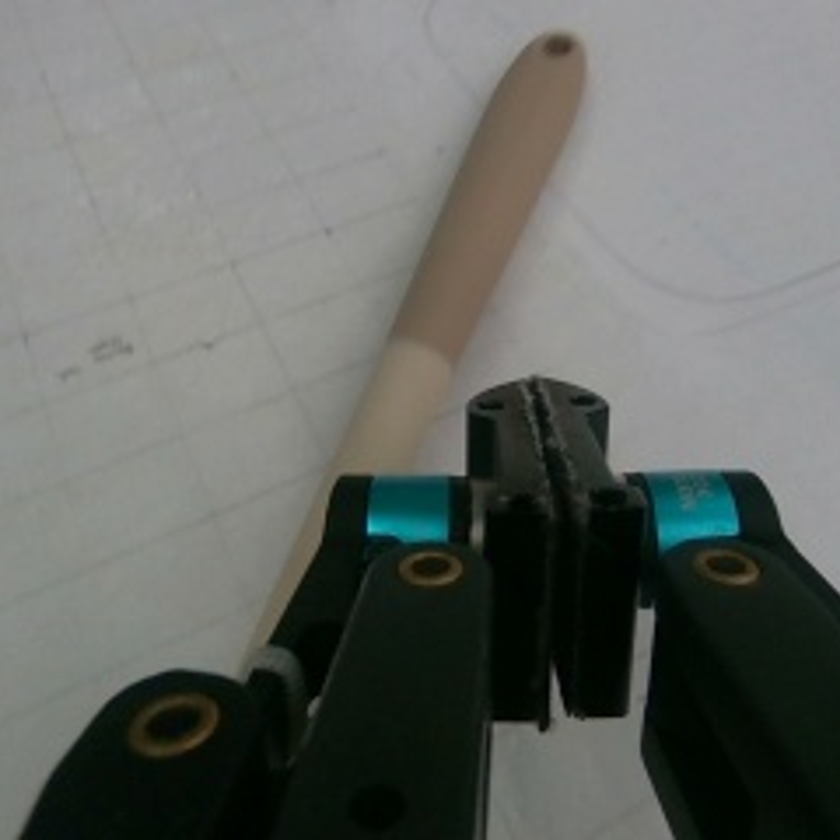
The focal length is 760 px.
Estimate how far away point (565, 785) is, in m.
0.120
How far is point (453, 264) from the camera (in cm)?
16.5
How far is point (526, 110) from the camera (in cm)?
19.3
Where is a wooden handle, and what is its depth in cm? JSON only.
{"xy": [516, 145], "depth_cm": 18.6}
